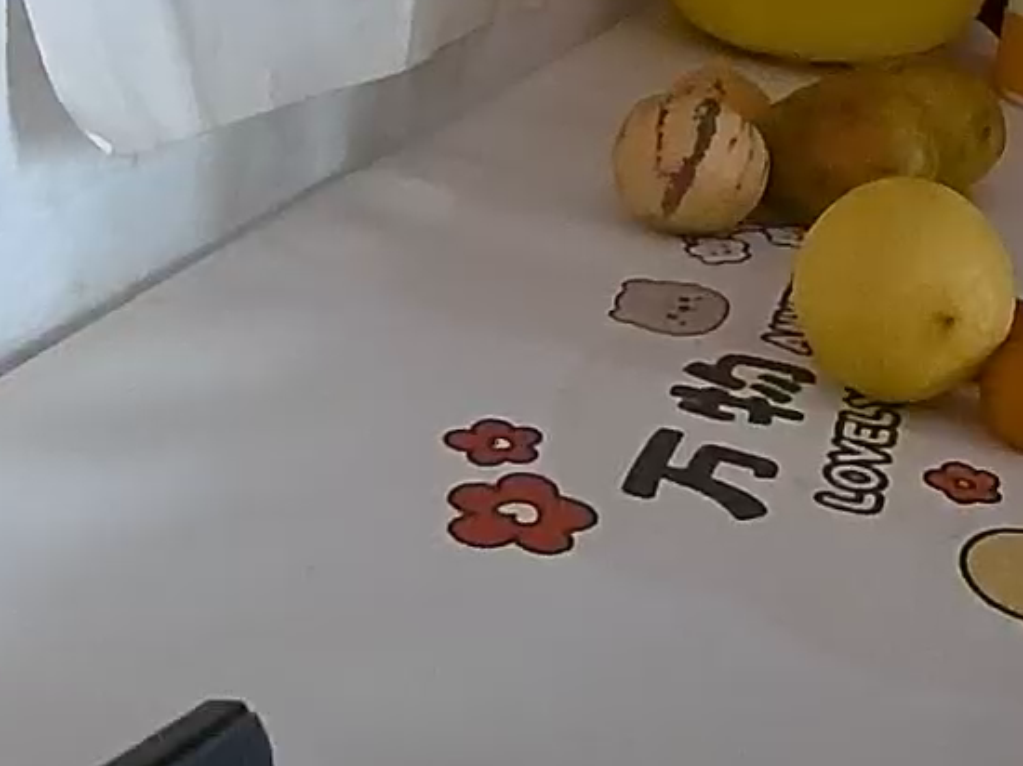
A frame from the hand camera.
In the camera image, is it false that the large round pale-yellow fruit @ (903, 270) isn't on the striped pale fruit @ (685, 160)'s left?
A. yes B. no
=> B. no
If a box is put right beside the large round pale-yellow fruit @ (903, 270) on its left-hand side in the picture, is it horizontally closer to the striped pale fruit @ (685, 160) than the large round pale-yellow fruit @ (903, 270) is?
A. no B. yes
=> B. yes
